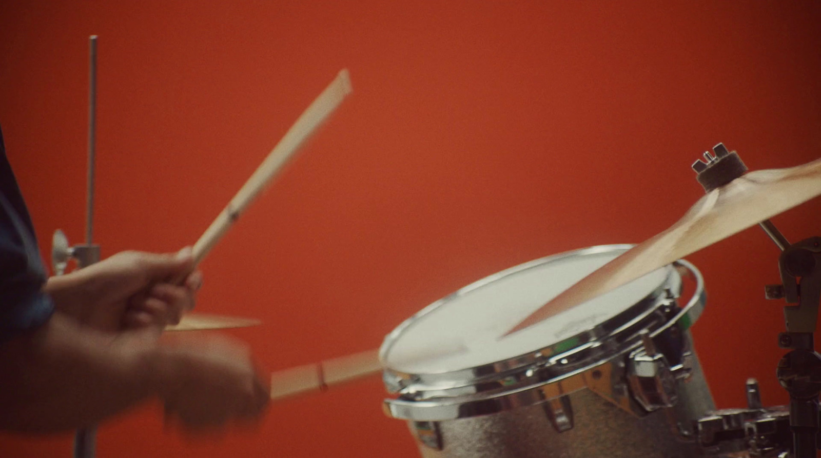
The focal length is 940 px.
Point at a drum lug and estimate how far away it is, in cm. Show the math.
Pixel: (651, 377)
Edges: (642, 331), (660, 407)
Apparent span = √((660 - 642)² + (407 - 331)²) = 78 px
True span ≈ 6.9 cm
Depth = focal length · true span / apparent span = 940 · 6.9 / 78 = 83.2 cm
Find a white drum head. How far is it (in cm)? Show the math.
Pixel: (507, 306)
Edges: (382, 355), (670, 266)
Apparent span = √((670 - 382)² + (355 - 266)²) = 301 px
True span ≈ 32.4 cm
Depth = focal length · true span / apparent span = 940 · 32.4 / 301 = 101.2 cm
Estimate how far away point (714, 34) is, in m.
1.380
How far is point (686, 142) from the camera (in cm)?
140.2
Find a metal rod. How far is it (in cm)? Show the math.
Pixel: (90, 139)
Edges: (89, 244), (94, 35)
Apparent span = √((94 - 89)² + (244 - 35)²) = 209 px
True span ≈ 26.1 cm
Depth = focal length · true span / apparent span = 940 · 26.1 / 209 = 117.4 cm
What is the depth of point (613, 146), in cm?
144.3
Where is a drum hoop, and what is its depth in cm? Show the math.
Pixel: (539, 390)
Edges: (393, 417), (704, 306)
Apparent span = √((704 - 393)² + (417 - 306)²) = 330 px
True span ≈ 30.5 cm
Depth = focal length · true span / apparent span = 940 · 30.5 / 330 = 86.9 cm
